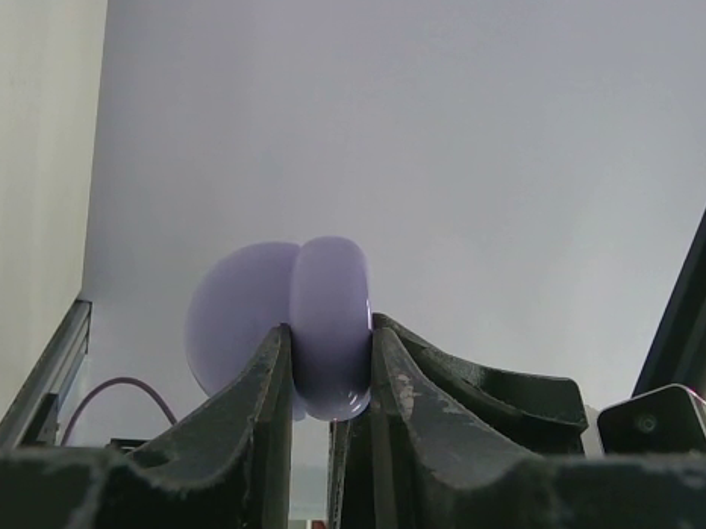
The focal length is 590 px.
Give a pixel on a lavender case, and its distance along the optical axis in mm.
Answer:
(329, 326), 138 mm

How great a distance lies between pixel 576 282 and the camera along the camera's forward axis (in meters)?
0.918

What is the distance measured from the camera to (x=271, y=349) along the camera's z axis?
0.122m

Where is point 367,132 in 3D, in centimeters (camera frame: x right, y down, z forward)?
(1.9, -17.5, 78.4)

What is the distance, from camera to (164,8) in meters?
0.692

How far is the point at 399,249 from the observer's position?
33.25 inches

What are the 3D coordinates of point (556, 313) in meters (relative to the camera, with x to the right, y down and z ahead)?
(0.318, 0.076, 0.929)

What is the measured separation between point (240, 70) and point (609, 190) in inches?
21.95

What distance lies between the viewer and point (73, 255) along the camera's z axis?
662 mm

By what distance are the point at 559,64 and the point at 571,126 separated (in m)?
0.088

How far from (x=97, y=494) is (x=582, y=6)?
0.893 meters

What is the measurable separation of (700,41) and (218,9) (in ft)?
2.183

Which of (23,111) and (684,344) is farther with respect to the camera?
(684,344)

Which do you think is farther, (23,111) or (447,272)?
(447,272)

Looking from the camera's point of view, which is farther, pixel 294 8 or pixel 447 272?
pixel 447 272

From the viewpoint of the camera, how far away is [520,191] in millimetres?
852

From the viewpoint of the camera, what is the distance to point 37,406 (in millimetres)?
542

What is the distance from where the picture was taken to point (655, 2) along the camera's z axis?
0.802 m
